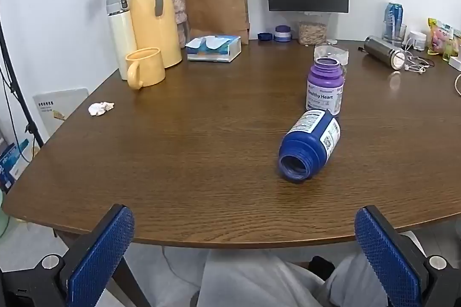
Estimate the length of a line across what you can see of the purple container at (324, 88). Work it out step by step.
True span ≈ 6.0 cm
Edge pixels: (306, 83), (343, 88)
Span in pixels = √((343 - 306)² + (88 - 83)²) = 37 px
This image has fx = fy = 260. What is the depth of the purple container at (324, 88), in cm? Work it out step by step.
Distance from the camera = focal length · true span / span in pixels = 260 · 6.0 / 37 = 42.2 cm
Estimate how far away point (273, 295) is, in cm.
33.1
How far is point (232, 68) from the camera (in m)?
0.646
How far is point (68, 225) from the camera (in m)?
0.264
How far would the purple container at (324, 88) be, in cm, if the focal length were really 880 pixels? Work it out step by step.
Distance from the camera = focal length · true span / span in pixels = 880 · 6.0 / 37 = 142.7 cm
